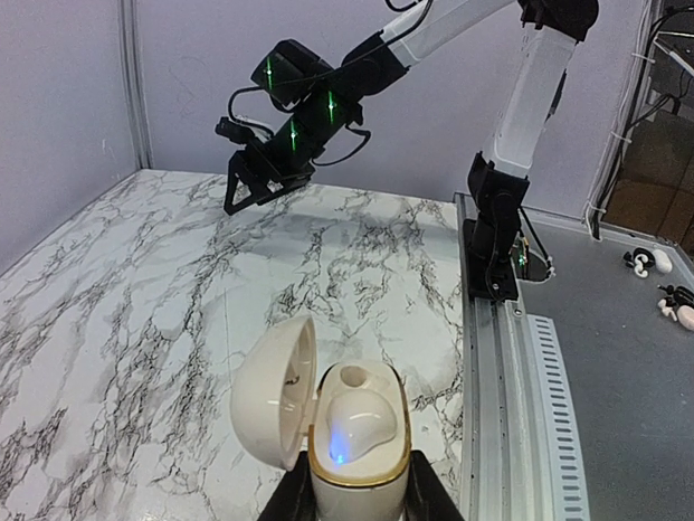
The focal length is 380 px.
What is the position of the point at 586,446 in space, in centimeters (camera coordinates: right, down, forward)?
(23.5, 18.2, 28.8)

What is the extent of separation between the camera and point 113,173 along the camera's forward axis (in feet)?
2.397

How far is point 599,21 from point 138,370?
848mm

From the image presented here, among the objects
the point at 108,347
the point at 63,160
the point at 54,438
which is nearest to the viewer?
the point at 54,438

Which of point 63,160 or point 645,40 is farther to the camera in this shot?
point 63,160

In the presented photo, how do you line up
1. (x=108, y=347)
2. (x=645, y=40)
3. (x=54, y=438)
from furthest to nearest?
(x=645, y=40)
(x=108, y=347)
(x=54, y=438)

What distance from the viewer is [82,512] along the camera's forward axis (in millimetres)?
212

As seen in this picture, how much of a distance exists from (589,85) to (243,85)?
663 millimetres

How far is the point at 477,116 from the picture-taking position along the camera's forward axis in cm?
62.8

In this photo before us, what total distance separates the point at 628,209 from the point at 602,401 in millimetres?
2519

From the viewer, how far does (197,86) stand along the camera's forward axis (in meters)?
0.708

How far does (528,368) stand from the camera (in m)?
0.372

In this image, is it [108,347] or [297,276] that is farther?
[297,276]

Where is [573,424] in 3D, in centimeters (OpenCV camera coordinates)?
(23.0, 16.5, 31.0)

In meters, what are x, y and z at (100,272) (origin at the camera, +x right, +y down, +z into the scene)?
(-0.360, 0.015, 0.469)

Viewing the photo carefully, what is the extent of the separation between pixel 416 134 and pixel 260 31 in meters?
0.361

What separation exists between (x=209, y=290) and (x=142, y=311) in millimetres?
90

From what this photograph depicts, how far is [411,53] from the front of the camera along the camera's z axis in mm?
363

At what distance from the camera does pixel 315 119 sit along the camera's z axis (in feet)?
1.372

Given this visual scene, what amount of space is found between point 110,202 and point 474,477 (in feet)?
2.459

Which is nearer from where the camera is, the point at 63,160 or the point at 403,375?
the point at 403,375

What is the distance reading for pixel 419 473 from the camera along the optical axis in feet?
0.246

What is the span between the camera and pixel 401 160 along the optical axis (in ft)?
2.324
